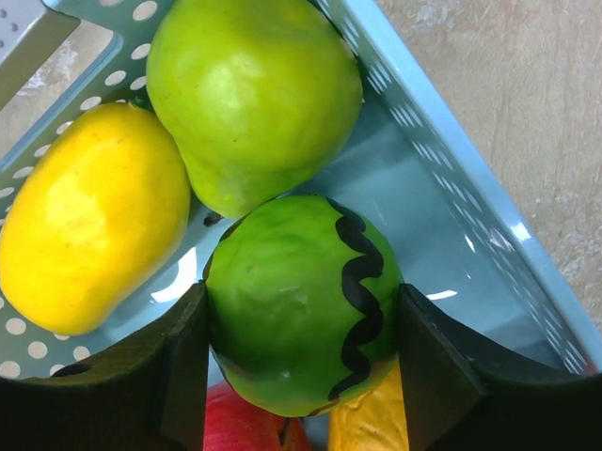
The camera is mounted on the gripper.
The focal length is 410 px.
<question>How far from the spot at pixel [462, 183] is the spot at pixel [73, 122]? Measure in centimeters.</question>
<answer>14.3</answer>
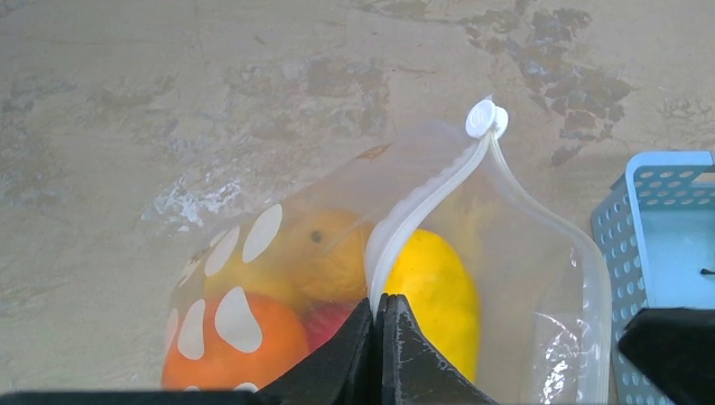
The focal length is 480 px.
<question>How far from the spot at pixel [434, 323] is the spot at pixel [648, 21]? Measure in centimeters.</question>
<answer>40.5</answer>
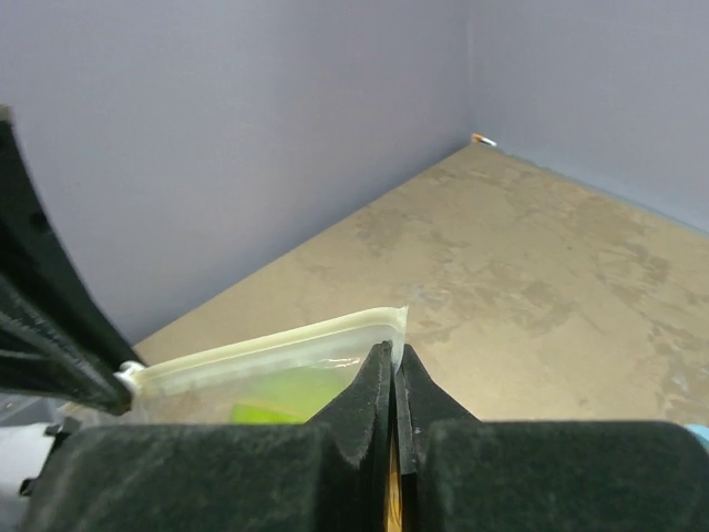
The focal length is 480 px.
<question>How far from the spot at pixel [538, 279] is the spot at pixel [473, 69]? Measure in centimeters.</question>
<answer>45.3</answer>
